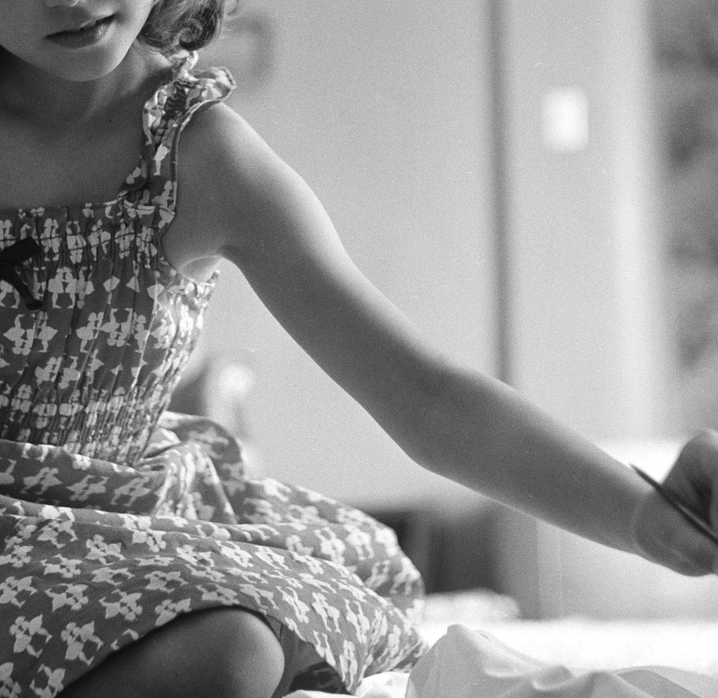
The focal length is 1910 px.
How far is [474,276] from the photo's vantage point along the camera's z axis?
281 cm

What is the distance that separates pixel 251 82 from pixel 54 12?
19.1 inches

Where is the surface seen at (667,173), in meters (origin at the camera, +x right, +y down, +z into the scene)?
(0.60, -0.34, 3.74)

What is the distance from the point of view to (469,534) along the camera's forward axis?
2.39 meters

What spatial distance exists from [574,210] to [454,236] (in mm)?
401

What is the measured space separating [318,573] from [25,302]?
20cm

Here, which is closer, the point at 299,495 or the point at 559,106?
the point at 299,495

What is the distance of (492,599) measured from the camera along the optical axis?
2.10 meters

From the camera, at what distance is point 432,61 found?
2856 millimetres

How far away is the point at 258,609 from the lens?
811 millimetres

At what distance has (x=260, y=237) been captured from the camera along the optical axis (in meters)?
0.95

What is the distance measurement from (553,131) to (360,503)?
5.82 ft

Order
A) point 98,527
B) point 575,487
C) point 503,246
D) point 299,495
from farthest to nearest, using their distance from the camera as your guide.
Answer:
point 503,246
point 299,495
point 98,527
point 575,487

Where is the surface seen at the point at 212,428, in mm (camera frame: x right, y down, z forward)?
(-84, 45, 1096)

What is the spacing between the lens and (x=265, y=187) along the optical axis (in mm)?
947

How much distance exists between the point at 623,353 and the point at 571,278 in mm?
176

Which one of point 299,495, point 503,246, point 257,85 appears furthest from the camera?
point 503,246

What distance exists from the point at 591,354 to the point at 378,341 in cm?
208

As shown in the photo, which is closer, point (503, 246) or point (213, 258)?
point (213, 258)

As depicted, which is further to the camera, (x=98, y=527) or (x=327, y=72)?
(x=327, y=72)

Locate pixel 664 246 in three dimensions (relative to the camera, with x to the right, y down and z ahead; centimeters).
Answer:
(58, -20, 370)

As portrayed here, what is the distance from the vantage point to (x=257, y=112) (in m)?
1.15

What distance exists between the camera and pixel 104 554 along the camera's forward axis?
861 mm
